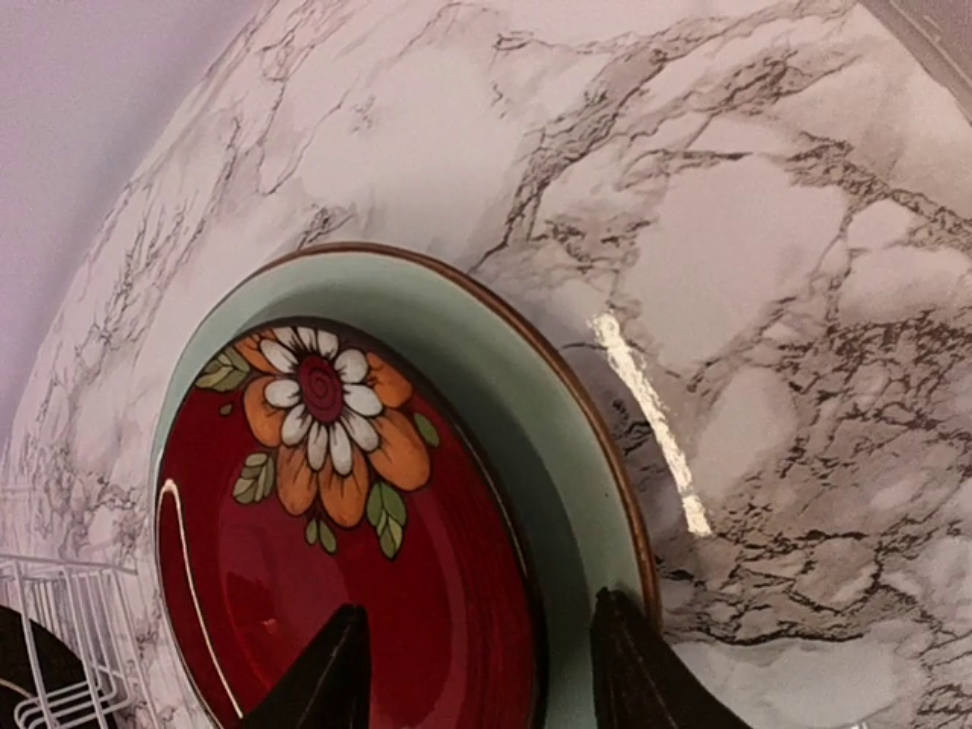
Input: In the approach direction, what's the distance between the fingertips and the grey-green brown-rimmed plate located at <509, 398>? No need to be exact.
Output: 0.03 metres in the pointing direction.
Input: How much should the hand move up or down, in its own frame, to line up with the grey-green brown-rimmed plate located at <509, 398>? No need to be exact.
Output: It's 0.03 metres up.
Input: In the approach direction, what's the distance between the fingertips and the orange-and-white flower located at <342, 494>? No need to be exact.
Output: 0.04 metres in the pointing direction.
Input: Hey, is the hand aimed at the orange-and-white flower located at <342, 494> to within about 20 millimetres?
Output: no
